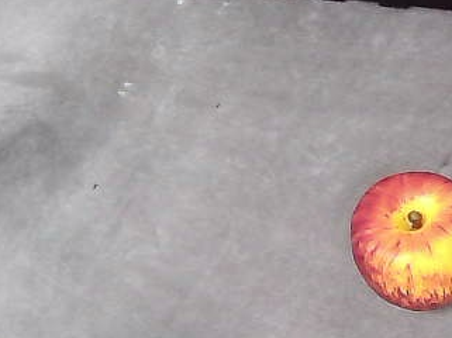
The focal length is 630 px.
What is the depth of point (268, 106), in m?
0.492
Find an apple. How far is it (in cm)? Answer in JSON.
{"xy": [417, 234], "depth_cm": 32.8}
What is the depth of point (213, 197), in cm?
47.2
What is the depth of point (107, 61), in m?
0.594
